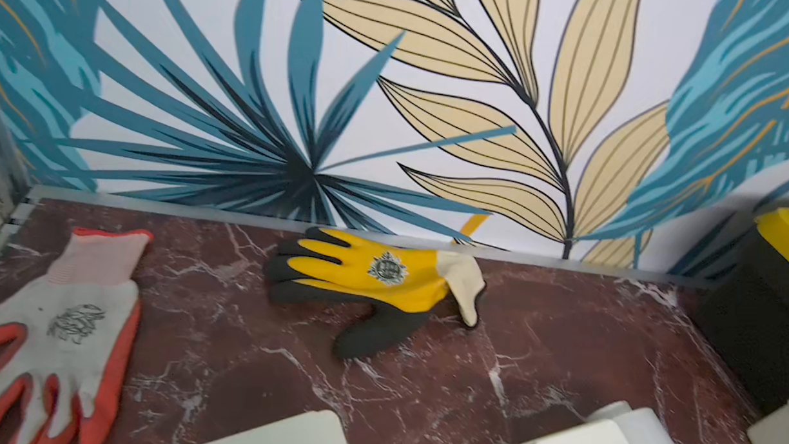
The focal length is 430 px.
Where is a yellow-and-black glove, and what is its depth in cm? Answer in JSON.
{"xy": [332, 265], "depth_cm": 43.8}
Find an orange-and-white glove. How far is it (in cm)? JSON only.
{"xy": [70, 319], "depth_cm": 35.1}
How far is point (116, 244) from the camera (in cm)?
41.1
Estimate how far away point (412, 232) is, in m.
0.553
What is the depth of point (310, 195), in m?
0.505
